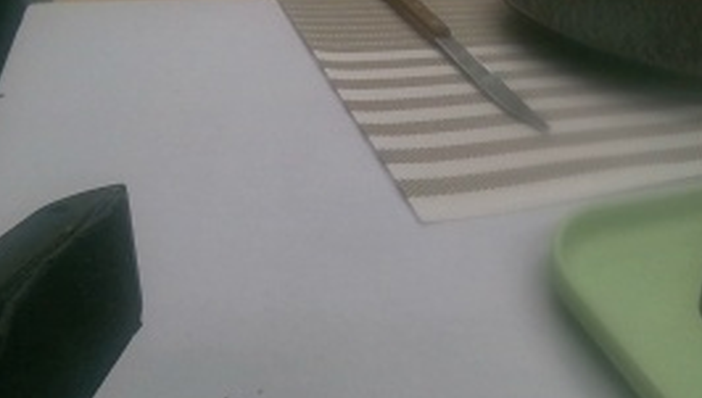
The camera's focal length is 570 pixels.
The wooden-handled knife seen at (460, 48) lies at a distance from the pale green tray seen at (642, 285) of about 7.7 inches.
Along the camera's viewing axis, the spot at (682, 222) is 8.6 inches out.
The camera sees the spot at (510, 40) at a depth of 14.3 inches.
